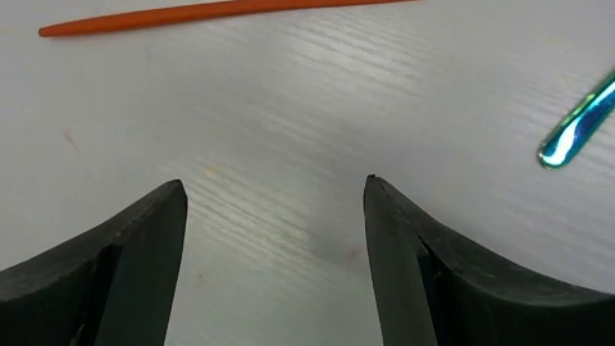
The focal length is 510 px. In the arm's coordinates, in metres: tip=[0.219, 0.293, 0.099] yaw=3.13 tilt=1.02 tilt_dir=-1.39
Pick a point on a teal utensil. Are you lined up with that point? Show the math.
Teal utensil: pixel (564, 142)
Going straight down, the gripper lands at: (329, 189)
Offset right in the picture ≈ 0.093 m
Offset up in the picture ≈ 0.017 m
Picture right, in the arm's axes = (cos(yaw), sin(yaw)) = (cos(3.13), sin(3.13)) = (-1.000, 0.012)
Picture up, in the arm's axes = (-sin(yaw), cos(yaw)) = (-0.012, -1.000)
Move = offset right × picture right + offset up × picture up = 0.093 × (-1.000, 0.012) + 0.017 × (-0.012, -1.000) = (-0.093, -0.016) m
Goal = tip + move = (0.219, 0.293) + (-0.093, -0.016) = (0.126, 0.277) m
Distance to move = √((-0.093)² + (-0.016)²) = 0.094 m
Lined up (within 0.02 m)? 0.094 ≥ 0.02, so no
